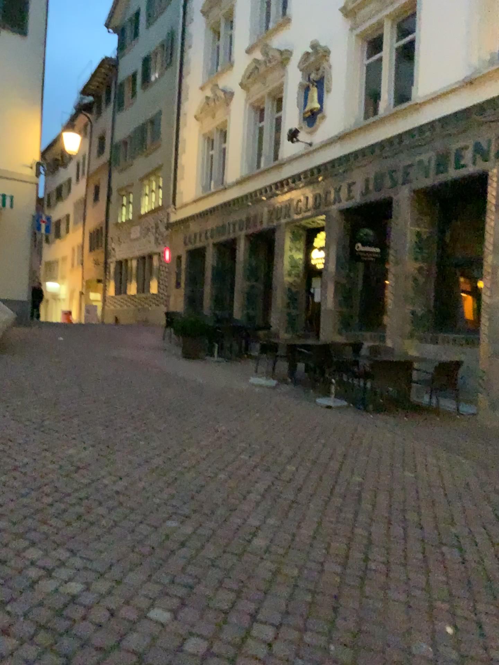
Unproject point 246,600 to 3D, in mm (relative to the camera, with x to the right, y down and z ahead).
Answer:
(-7, 1248, 2490)

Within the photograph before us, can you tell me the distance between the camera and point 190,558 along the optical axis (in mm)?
2795

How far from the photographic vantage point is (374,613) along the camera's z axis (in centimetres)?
251

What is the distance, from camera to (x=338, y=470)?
469 centimetres

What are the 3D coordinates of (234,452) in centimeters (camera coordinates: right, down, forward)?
(-13, 111, 479)

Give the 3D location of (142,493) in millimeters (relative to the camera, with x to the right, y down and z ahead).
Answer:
(-685, 1092, 3559)

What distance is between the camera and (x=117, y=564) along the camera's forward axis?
2643 millimetres

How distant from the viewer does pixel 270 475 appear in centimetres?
432

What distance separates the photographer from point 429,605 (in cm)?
262

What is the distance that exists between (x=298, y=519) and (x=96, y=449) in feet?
5.66

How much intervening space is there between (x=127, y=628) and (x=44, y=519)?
3.51 feet

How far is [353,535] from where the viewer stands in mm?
3352

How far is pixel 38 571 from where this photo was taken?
2.49 m

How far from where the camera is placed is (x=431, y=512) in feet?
12.8
